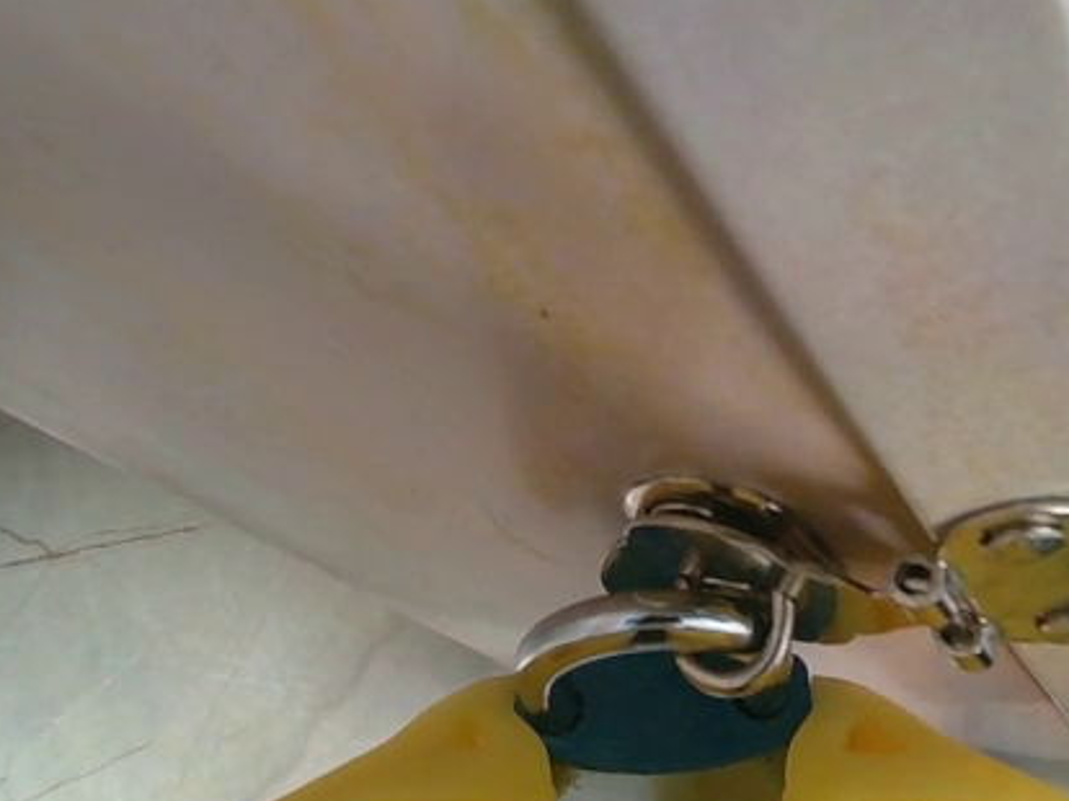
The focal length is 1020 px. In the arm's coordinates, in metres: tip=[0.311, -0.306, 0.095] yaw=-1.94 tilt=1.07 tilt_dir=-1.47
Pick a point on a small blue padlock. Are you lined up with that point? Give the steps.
Small blue padlock: pixel (667, 719)
Going straight down, the gripper lands at: (188, 629)
Gap right in the picture ~ -0.010 m (measured parallel to the ground, though from here the point appears right of the landing spot)
Gap up in the picture ~ 0.008 m (measured parallel to the ground, though from here the point appears below the landing spot)
Picture right, in the arm's axes = (cos(yaw), sin(yaw)) = (cos(-1.94), sin(-1.94)) = (-0.361, -0.933)
Picture up, in the arm's axes = (-sin(yaw), cos(yaw)) = (0.933, -0.361)
Move = gap right * picture right + gap up * picture up = -0.010 * (-0.361, -0.933) + 0.008 * (0.933, -0.361) = (0.011, 0.006) m
New position = tip + move = (0.311, -0.306) + (0.011, 0.006) = (0.322, -0.300) m
Distance to move = sqrt(0.011**2 + 0.006**2) = 0.013 m
Lined up (within 0.02 m)? 0.013 < 0.02, so yes
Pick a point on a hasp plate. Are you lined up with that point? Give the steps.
Hasp plate: pixel (1047, 569)
Going straight down, the gripper lands at: (188, 629)
Gap right in the picture ~ -0.006 m (measured parallel to the ground, though from here the point appears right of the landing spot)
Gap up in the picture ~ 0.022 m
Picture right, in the arm's axes = (cos(yaw), sin(yaw)) = (cos(-1.94), sin(-1.94)) = (-0.361, -0.933)
Picture up, in the arm's axes = (-sin(yaw), cos(yaw)) = (0.933, -0.361)
Move = gap right * picture right + gap up * picture up = -0.006 * (-0.361, -0.933) + 0.022 * (0.933, -0.361) = (0.023, -0.002) m
New position = tip + move = (0.311, -0.306) + (0.023, -0.002) = (0.334, -0.308) m
Distance to move = sqrt(0.023**2 + (-0.002)**2) = 0.023 m
Lined up (within 0.02 m)? 0.023 >= 0.02, so no
